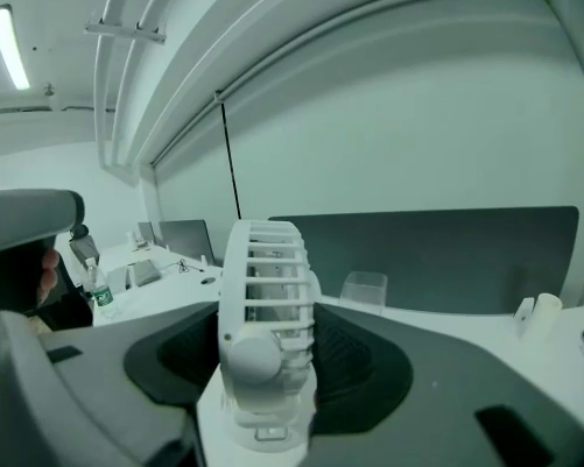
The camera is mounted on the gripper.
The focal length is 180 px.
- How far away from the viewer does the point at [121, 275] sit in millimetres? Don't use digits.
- Seven hundred forty-two millimetres.
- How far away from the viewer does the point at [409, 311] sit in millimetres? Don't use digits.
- Three hundred ninety-nine millimetres.
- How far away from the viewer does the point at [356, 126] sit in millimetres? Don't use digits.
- Five hundred sixty-nine millimetres.
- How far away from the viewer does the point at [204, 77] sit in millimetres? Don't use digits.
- Six hundred eighty-five millimetres.
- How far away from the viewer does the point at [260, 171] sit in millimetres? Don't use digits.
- Eight hundred eighty-one millimetres.
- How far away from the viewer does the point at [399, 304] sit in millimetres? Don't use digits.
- Three hundred ninety-eight millimetres.
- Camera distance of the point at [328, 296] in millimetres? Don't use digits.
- Five hundred nine millimetres.
